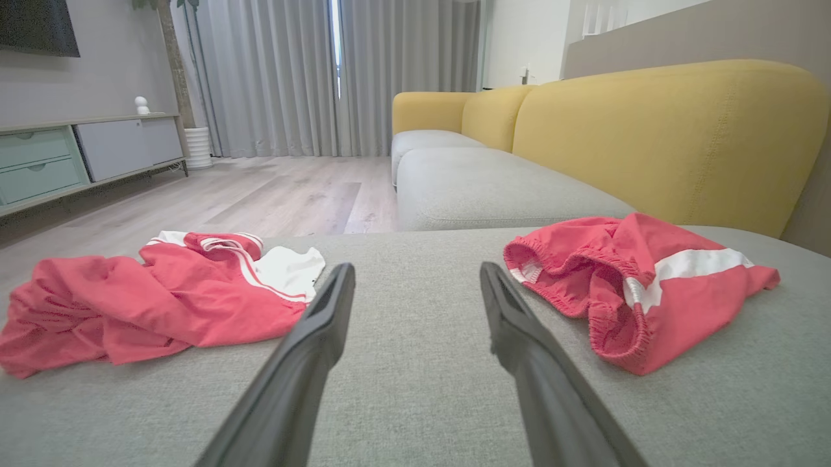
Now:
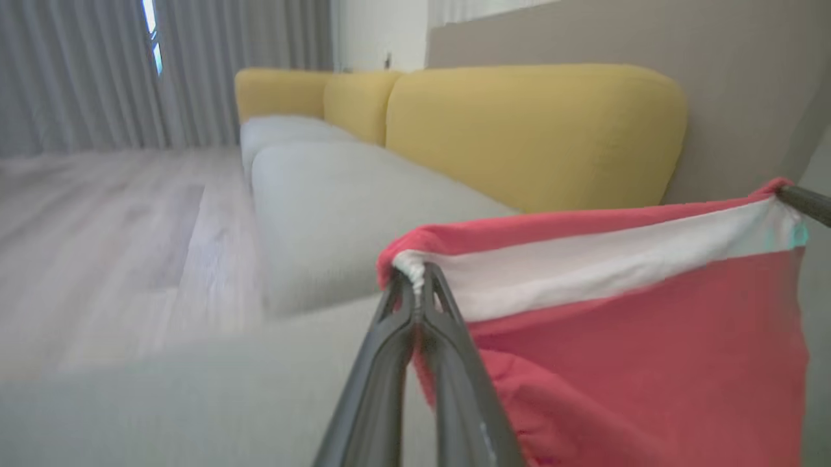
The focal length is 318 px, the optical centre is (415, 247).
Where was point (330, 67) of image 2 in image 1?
[472, 90]
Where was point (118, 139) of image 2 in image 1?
[305, 148]
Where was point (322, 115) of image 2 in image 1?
[459, 129]
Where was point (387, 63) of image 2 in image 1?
[524, 79]
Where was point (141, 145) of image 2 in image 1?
[320, 154]
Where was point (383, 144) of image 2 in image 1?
[510, 150]
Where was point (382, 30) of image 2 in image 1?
[522, 51]
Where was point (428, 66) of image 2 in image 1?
[562, 79]
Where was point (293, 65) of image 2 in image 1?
[441, 89]
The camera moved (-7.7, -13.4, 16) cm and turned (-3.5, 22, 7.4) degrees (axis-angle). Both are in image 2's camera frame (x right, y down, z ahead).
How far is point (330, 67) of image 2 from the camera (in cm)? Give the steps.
In image 1: (472, 90)
Lens distortion: small
Without the rotation = (472, 90) rotated by (3.5, -22, -7.4) degrees = (325, 64)
Shift in x = 325 - 330 = -5 px, too small to triangulate
Estimated depth ≈ 319.3 cm
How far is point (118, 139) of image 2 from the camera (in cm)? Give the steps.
In image 1: (305, 148)
Lens distortion: too large to triangulate
Estimated depth ≈ 262.4 cm
